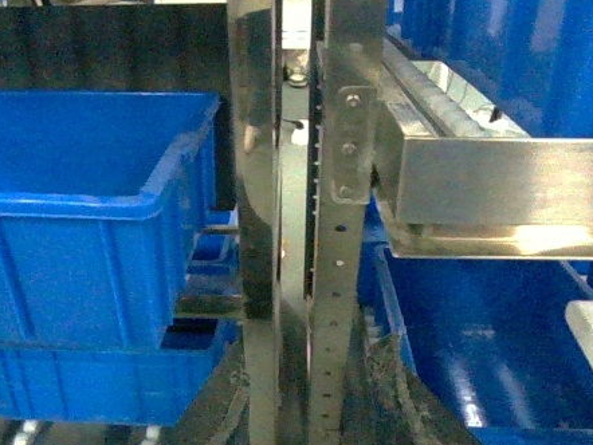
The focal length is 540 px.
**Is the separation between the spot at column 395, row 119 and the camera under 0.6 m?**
yes

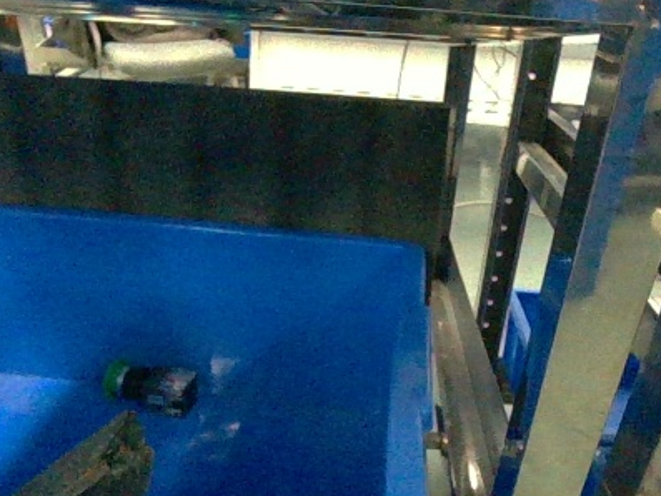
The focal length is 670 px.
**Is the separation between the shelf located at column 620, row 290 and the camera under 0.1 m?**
no

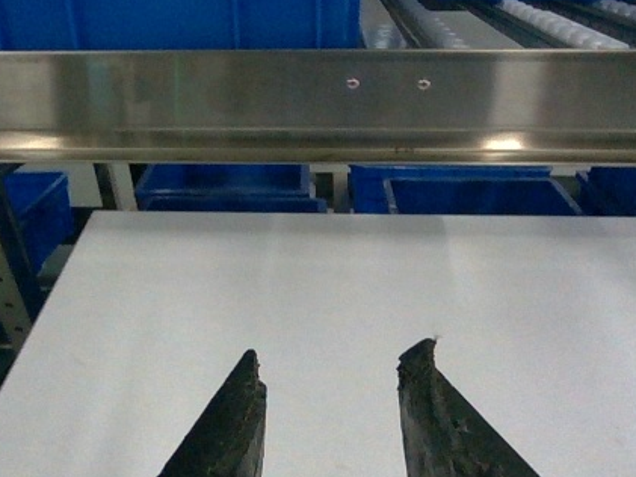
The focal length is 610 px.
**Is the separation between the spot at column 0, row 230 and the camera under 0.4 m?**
no

